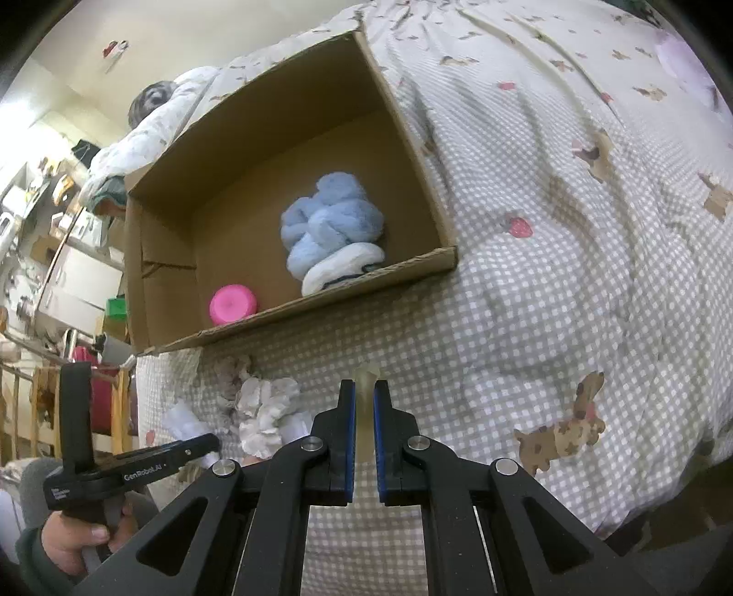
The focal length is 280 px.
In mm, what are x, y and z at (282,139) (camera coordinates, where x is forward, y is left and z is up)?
(232, 81, 178)

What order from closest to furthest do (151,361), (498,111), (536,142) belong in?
(536,142) → (498,111) → (151,361)

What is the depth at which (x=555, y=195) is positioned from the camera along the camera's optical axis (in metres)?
0.163

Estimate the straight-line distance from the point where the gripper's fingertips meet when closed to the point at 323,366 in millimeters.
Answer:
74

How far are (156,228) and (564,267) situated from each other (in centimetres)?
38.4

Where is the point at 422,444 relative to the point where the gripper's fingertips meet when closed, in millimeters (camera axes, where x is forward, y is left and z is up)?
(-55, -16, 0)

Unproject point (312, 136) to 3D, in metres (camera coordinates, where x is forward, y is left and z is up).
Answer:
(0.240, 0.053, 0.183)

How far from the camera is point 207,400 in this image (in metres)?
0.241

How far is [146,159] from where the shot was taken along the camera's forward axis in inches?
18.18

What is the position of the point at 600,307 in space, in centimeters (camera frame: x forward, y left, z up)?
(12.2, -13.8, 0.6)

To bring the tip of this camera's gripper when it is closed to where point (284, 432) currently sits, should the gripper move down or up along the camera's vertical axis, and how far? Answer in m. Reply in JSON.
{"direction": "down", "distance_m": 0.039}

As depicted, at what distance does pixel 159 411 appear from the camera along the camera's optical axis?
0.285 meters

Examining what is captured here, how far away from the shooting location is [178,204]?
0.270 metres

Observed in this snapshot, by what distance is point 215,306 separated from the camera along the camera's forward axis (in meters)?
0.238

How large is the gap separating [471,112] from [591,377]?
0.272 m

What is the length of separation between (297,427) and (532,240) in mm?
207

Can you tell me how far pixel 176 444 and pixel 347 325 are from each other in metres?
0.181

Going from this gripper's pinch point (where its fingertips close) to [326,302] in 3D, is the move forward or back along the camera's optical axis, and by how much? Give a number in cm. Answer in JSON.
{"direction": "forward", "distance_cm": 5.0}

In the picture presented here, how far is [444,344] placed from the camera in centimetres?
16.6

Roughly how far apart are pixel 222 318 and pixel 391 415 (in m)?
0.204

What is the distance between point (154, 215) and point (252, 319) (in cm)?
22.9

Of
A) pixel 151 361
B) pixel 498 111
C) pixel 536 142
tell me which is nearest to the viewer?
pixel 536 142

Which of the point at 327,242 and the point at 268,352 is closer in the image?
the point at 327,242

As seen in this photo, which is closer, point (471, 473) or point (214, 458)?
point (471, 473)

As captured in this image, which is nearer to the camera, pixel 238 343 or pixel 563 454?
pixel 563 454

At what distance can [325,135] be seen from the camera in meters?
0.238

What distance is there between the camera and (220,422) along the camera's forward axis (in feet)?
0.752
